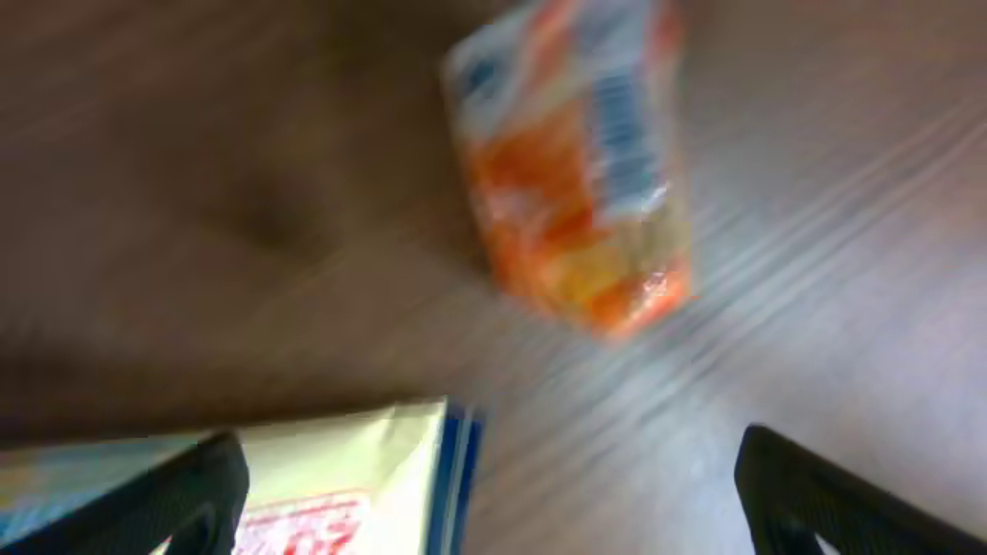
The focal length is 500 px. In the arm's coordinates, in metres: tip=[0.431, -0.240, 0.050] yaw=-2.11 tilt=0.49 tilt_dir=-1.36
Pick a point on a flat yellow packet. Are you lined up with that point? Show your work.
Flat yellow packet: pixel (341, 478)
Spot straight below the gripper: (419, 367)
Gap right in the image ≈ -0.025 m
Gap up in the image ≈ -0.022 m
Image right, in the arm's axes = (cos(yaw), sin(yaw)) = (cos(-2.11), sin(-2.11)) = (-0.513, -0.858)
Image up, in the arm's axes = (-sin(yaw), cos(yaw)) = (0.858, -0.513)
Move = gap right × image right + gap up × image up = -0.025 × (-0.513, -0.858) + (-0.022) × (0.858, -0.513) = (-0.006, 0.033) m
Target = tip + move = (0.431, -0.240) + (-0.006, 0.033) = (0.425, -0.207) m
Length of the move = √((-0.006)² + 0.033²) = 0.034 m
Lined up (within 0.02 m)? 0.034 ≥ 0.02, so no
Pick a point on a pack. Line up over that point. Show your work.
Pack: pixel (579, 170)
Spot straight below the gripper: (419, 367)
Gap right in the image ≈ 0.023 m
Gap up in the image ≈ 0.056 m
Image right, in the arm's axes = (cos(yaw), sin(yaw)) = (cos(-2.11), sin(-2.11)) = (-0.513, -0.858)
Image up, in the arm's axes = (-sin(yaw), cos(yaw)) = (0.858, -0.513)
Move = gap right × image right + gap up × image up = 0.023 × (-0.513, -0.858) + 0.056 × (0.858, -0.513) = (0.036, -0.048) m
Target = tip + move = (0.431, -0.240) + (0.036, -0.048) = (0.467, -0.288) m
Length of the move = √(0.036² + (-0.048)²) = 0.060 m
Lined up before moving (within 0.02 m)? 0.060 ≥ 0.02, so no
